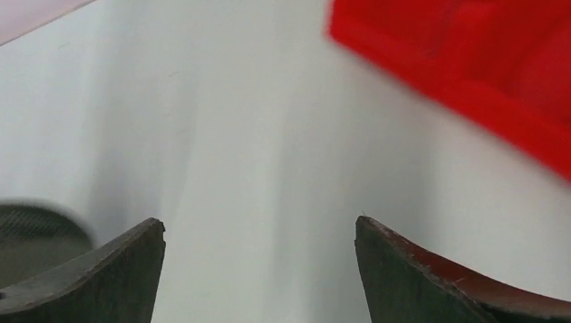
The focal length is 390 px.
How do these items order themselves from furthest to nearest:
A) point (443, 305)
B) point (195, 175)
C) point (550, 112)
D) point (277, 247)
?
point (195, 175), point (277, 247), point (550, 112), point (443, 305)

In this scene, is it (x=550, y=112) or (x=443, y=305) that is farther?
(x=550, y=112)

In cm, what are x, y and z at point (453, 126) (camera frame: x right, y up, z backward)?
(13.5, 2.8, -32.4)

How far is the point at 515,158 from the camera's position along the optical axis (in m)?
0.298

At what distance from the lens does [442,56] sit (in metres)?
0.284

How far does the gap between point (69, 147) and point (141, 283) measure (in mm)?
516

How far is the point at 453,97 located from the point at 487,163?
0.190ft

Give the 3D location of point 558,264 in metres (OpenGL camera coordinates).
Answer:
(0.182, -0.069, -0.266)

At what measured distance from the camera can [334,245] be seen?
33.6 cm

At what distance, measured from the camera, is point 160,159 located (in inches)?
18.14

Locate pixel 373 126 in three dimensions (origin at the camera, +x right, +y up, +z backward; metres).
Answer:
(0.078, 0.031, -0.354)

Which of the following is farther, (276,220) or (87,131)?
(87,131)

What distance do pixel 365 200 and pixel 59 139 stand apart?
47.6cm

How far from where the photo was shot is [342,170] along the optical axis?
1.162ft

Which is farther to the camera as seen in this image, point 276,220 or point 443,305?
point 276,220

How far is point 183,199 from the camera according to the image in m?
0.426

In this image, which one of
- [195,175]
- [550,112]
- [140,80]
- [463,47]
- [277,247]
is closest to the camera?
[463,47]

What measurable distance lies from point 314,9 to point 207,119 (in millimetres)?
168

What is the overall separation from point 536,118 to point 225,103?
0.294 metres

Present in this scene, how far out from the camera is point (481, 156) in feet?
1.010

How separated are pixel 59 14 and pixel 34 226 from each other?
0.538 m

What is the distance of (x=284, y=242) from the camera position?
357 mm

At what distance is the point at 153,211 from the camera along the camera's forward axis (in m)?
0.440
